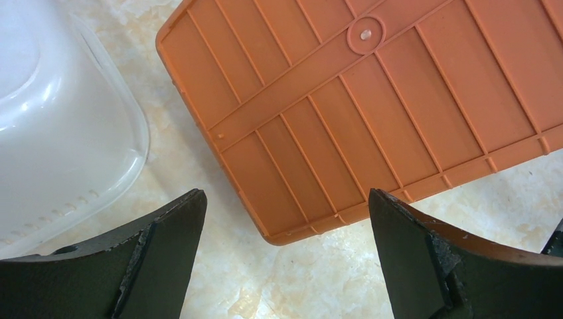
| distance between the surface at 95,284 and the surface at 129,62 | 37.6 centimeters. |
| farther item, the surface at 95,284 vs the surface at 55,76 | The surface at 55,76. |
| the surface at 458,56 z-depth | 16.9 centimeters. |
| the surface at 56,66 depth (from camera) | 20.1 centimeters. |
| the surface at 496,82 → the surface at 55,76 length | 28.8 centimeters. |
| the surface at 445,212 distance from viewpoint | 42.0 centimeters. |
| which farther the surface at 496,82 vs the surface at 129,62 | The surface at 129,62. |
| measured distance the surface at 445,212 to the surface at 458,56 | 31.6 centimeters. |
